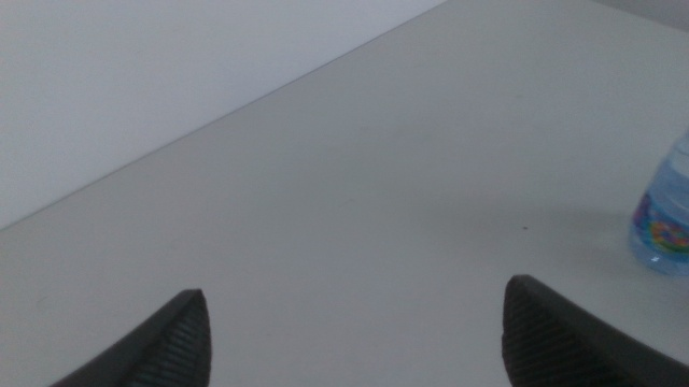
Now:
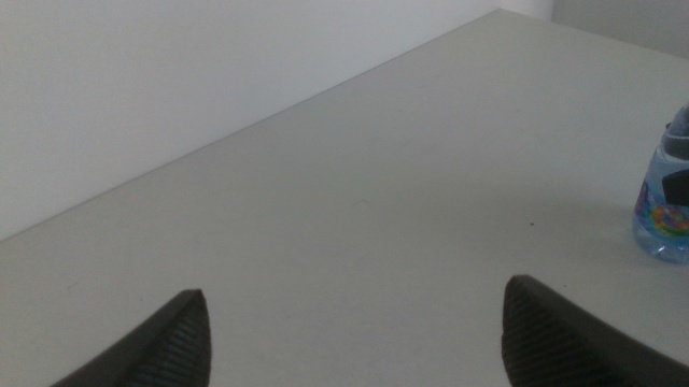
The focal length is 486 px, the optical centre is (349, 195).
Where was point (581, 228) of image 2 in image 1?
[576, 233]
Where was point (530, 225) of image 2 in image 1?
[524, 228]
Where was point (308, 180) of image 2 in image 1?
[296, 172]
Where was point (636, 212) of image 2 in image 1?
[634, 221]
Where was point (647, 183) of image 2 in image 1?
[650, 196]
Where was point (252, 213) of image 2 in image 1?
[238, 208]
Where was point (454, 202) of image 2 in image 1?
[447, 201]
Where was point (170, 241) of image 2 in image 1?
[153, 238]
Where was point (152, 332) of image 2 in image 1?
on the gripper
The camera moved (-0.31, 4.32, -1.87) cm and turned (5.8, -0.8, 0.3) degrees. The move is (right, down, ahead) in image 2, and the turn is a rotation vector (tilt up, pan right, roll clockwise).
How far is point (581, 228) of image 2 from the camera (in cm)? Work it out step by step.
In image 1: (576, 233)
Lens distortion: small
Corrected for the turn = (576, 233) rotated by (-5.8, 0.8, -0.3) degrees = (588, 282)
Shift in y = 282 − 228 = 54 px
Pixels from centre = 282 − 195 = 87 px
Depth = (focal length × move down − pixels from centre × move ahead) ÷ shift = (486 × 4.32 − 87 × (-1.87)) ÷ 54 = (2099.52 − (-162.69)) ÷ 54 = 2262.21 ÷ 54 = 41.9 cm
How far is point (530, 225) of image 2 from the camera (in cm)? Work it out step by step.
In image 1: (524, 228)
Lens distortion: small
Corrected for the turn = (524, 228) rotated by (-5.8, 0.8, -0.3) degrees = (534, 277)
Shift in y = 277 − 225 = 52 px
Pixels from centre = 277 − 195 = 82 px
Depth = (focal length × move down − pixels from centre × move ahead) ÷ shift = (486 × 4.32 − 82 × (-1.87)) ÷ 52 = (2099.52 − (-153.34)) ÷ 52 = 2252.86 ÷ 52 = 43.3 cm
